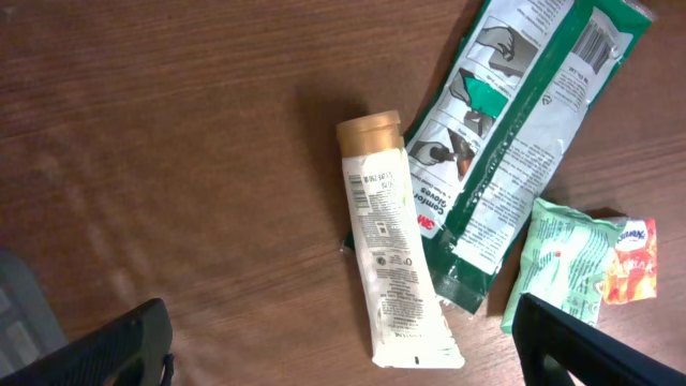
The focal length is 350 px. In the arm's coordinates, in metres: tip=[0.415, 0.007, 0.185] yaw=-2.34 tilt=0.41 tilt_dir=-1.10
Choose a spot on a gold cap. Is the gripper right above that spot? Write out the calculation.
Gold cap: at (368, 134)
Where the gripper would land: (309, 217)
Error right in the picture ~ 0.038 m
Error up in the picture ~ 0.064 m
Picture right, in the arm's axes = (cos(yaw), sin(yaw)) = (cos(-2.34), sin(-2.34)) = (-0.696, -0.718)
Picture up, in the arm's axes = (-sin(yaw), cos(yaw)) = (0.718, -0.696)
Move = error right * picture right + error up * picture up = 0.038 * (-0.696, -0.718) + 0.064 * (0.718, -0.696) = (0.020, -0.072) m
Target = tip + move = (0.415, 0.007) + (0.020, -0.072) = (0.435, -0.065) m
Length of the move = sqrt(0.020**2 + (-0.072)**2) = 0.075 m
Lined up (within 0.02 m)? 0.075 >= 0.02, so no
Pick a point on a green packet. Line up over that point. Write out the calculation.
Green packet: at (568, 255)
Where the gripper would land: (309, 217)
Error right in the picture ~ 0.217 m
Error up in the picture ~ -0.030 m
Picture right, in the arm's axes = (cos(yaw), sin(yaw)) = (cos(-2.34), sin(-2.34)) = (-0.696, -0.718)
Picture up, in the arm's axes = (-sin(yaw), cos(yaw)) = (0.718, -0.696)
Move = error right * picture right + error up * picture up = 0.217 * (-0.696, -0.718) + (-0.030) * (0.718, -0.696) = (-0.173, -0.135) m
Target = tip + move = (0.415, 0.007) + (-0.173, -0.135) = (0.242, -0.128) m
Length of the move = sqrt((-0.173)**2 + (-0.135)**2) = 0.219 m
Lined up to begin with (within 0.02 m)? 0.219 >= 0.02, so no
